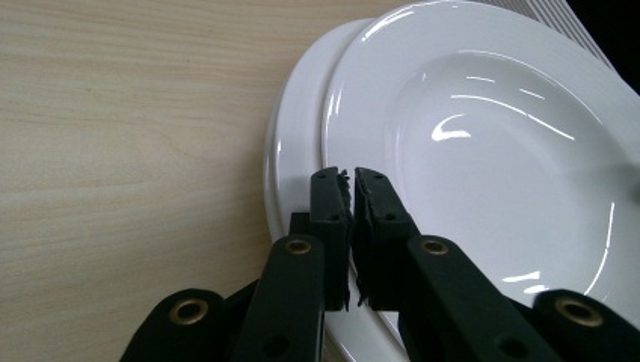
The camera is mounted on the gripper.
**Question:** Say which is nearer to the lens: the point at x=372, y=153 or the point at x=432, y=193.
**Answer:** the point at x=372, y=153

**Question:** Roughly how far is the point at x=349, y=230 from the point at x=168, y=98 in the actual scene?
**Answer:** approximately 11.5 cm

**Question:** Is the point at x=349, y=64 more in the foreground than the point at x=426, y=242? True or false?
**Answer:** false

